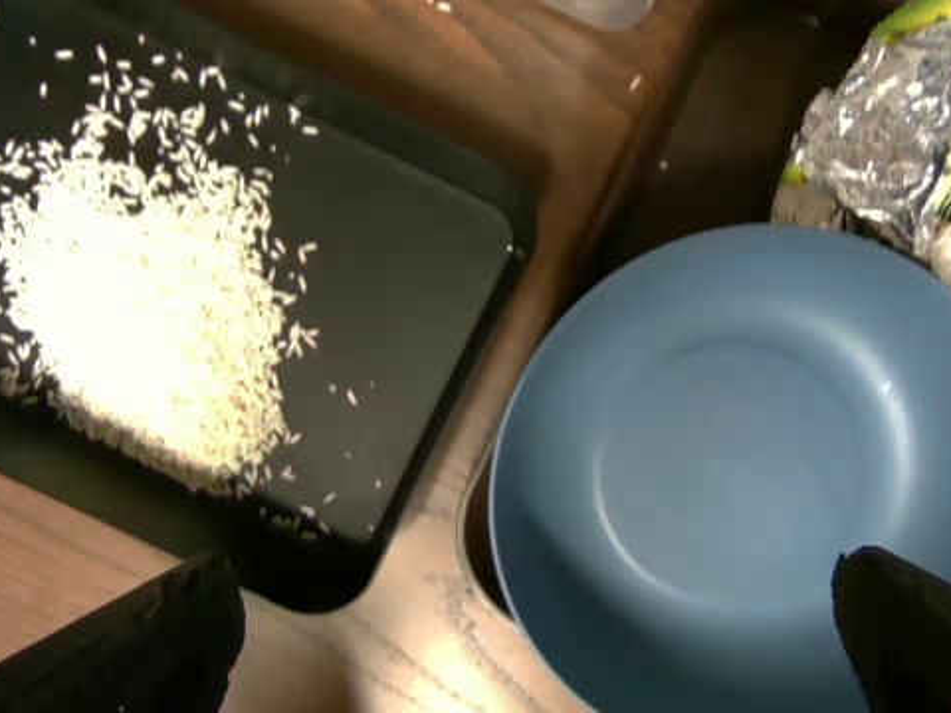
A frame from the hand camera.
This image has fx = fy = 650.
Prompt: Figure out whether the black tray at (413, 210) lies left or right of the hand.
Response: Pretty sure it's left.

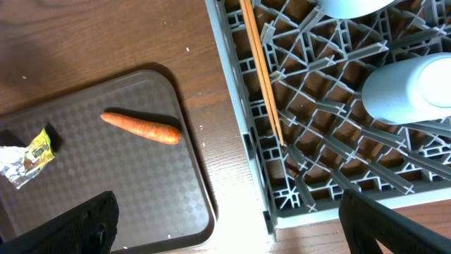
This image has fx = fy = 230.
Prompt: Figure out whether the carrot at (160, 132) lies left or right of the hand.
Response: Pretty sure it's left.

